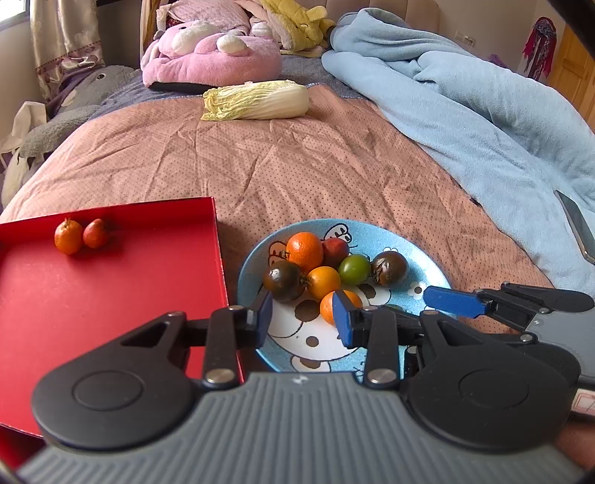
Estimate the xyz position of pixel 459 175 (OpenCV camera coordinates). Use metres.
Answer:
(0.267, -0.091, 0.406)

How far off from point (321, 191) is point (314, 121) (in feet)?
0.656

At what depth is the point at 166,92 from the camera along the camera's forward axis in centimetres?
57.3

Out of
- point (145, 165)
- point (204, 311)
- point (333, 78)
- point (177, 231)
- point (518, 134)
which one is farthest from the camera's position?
point (333, 78)

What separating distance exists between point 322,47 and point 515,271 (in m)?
1.227

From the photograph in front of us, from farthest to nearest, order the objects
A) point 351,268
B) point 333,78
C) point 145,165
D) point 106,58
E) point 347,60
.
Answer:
point 106,58 → point 333,78 → point 347,60 → point 145,165 → point 351,268

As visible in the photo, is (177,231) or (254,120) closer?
(177,231)

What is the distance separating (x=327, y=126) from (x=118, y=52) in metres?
1.907

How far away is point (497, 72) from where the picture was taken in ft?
1.296

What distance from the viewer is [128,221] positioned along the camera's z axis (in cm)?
26.5

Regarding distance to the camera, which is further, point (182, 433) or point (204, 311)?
point (204, 311)

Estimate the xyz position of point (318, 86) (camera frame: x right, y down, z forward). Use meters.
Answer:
(0.041, -0.342, 0.602)

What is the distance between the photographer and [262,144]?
42.5cm

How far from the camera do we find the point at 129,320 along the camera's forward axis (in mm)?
199

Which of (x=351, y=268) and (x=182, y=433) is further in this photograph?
(x=351, y=268)

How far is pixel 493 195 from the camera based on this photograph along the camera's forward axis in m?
0.356

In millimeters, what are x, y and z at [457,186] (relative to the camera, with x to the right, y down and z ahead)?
(280, -76, 436)

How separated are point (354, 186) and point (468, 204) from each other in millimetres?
200

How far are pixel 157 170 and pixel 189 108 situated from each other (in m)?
0.222

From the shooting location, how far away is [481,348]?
0.060m

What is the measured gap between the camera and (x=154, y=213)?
0.894 feet

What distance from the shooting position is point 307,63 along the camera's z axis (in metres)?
0.967

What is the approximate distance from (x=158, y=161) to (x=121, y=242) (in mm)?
168
